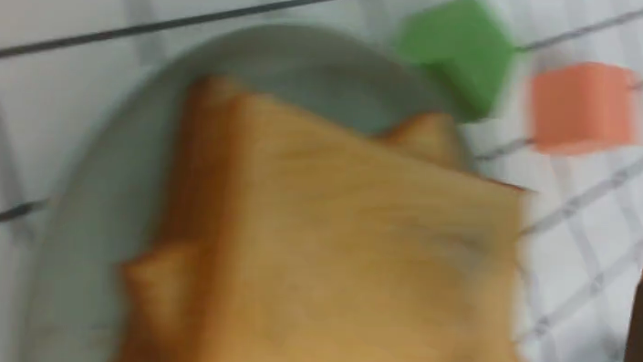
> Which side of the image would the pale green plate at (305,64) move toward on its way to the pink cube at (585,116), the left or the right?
right
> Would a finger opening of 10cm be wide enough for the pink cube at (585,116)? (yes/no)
yes
